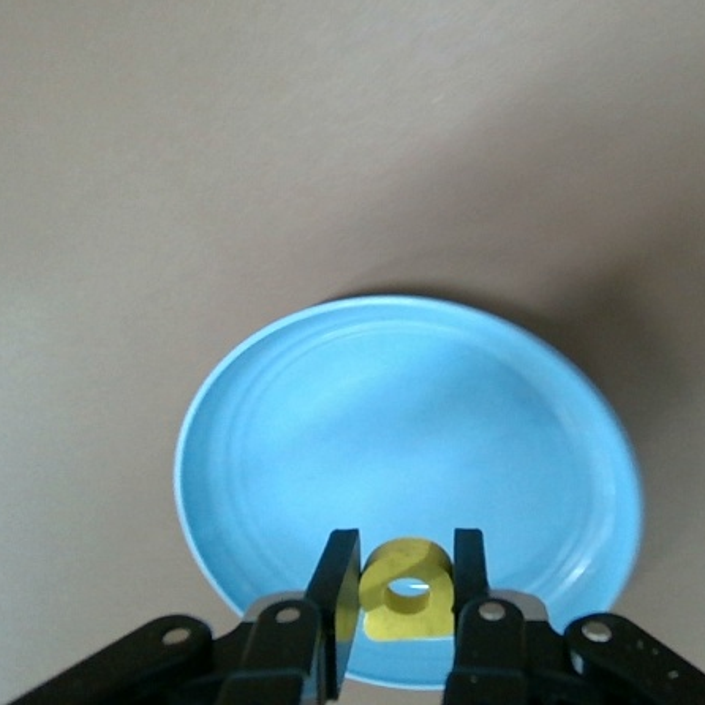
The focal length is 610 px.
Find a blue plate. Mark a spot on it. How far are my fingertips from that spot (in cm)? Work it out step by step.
Where the fingertips would meet: pixel (404, 564), depth ≈ 16.4 cm
Blue plate: pixel (383, 416), depth ≈ 26.2 cm
Forward = object depth - fingertip depth = 26.2 - 16.4 = 9.8 cm
Right of the fingertips ≈ -1.5 cm
Down from the fingertips ≈ -2.6 cm
Straight-line distance = √(forward² + right² + down²) = √(9.8² + (-1.5)² + (-2.6)²) = 10.2 cm
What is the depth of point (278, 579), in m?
0.292
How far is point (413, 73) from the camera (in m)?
0.220
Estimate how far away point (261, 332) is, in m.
0.231
